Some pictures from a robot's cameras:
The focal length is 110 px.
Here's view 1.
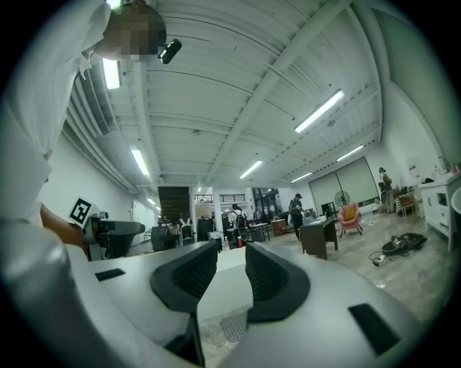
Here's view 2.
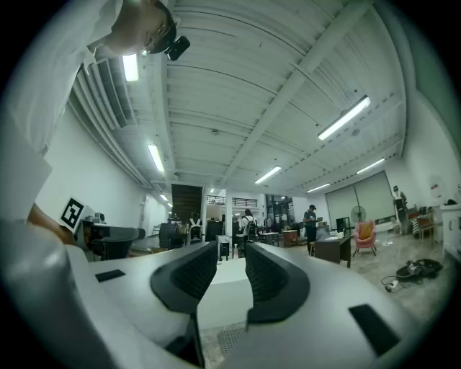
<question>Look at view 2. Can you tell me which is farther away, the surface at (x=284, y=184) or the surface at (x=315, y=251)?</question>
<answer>The more distant is the surface at (x=284, y=184).</answer>
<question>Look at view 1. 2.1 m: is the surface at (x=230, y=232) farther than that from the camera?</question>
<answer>Yes.</answer>
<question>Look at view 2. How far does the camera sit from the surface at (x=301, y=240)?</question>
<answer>4.44 m.</answer>
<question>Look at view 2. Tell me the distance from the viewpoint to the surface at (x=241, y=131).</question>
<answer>Somewhere near 2.07 m.</answer>
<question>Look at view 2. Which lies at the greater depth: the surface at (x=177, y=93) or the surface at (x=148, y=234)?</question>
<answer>Farther: the surface at (x=148, y=234)</answer>
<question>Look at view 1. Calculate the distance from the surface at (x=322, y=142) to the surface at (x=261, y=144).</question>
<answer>Approximately 2.08 m.</answer>
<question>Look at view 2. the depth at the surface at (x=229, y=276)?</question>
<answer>That's 1.02 m.</answer>
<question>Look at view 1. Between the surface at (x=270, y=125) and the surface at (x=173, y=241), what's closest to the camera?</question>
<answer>The surface at (x=270, y=125) is the nearer one.</answer>
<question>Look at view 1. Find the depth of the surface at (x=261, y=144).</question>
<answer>Around 2.69 m.</answer>
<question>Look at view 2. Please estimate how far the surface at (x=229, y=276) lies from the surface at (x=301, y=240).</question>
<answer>It comes to 5.09 m.</answer>
